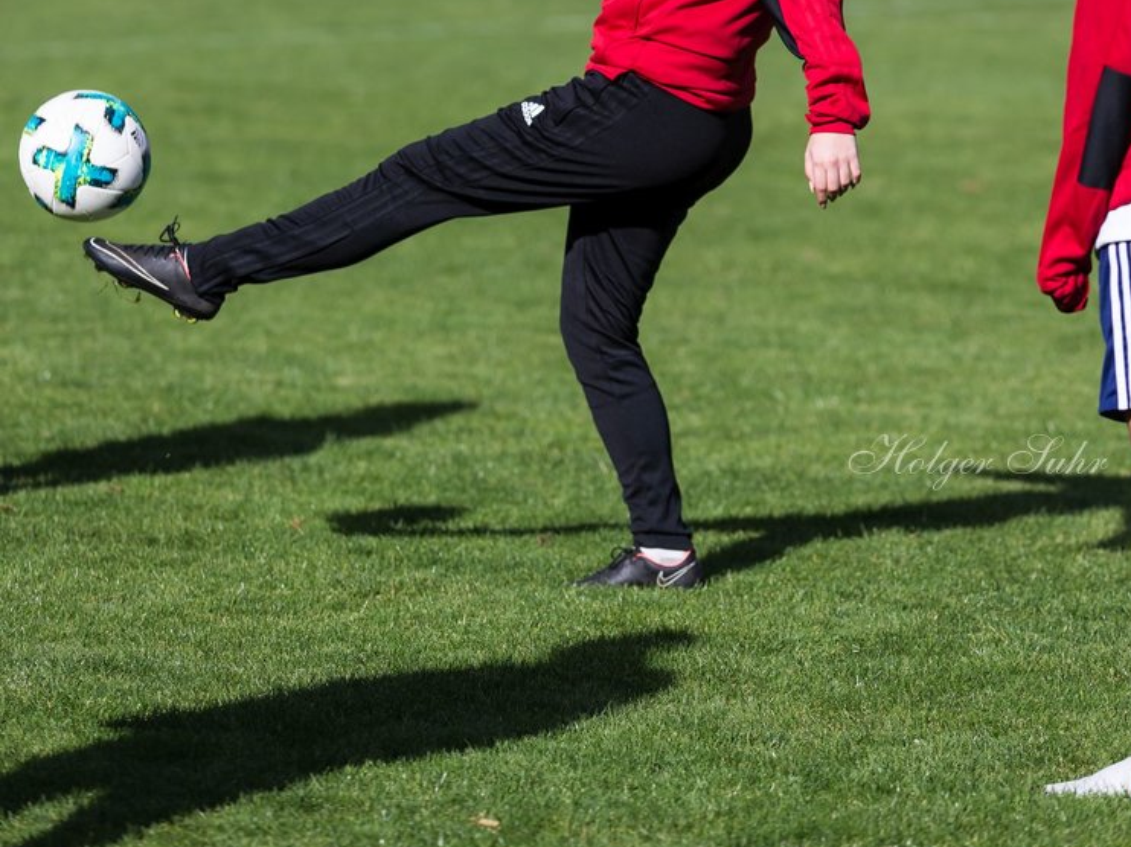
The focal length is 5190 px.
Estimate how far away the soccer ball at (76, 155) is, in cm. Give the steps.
Edge pixels: (17, 155), (150, 155)
True size ≈ 28.9 cm
Size in pixels = 150 - 17 = 133 px
Distance = focal length · true size / size in pixels = 5190 · 28.9 / 133 = 1127.8 cm
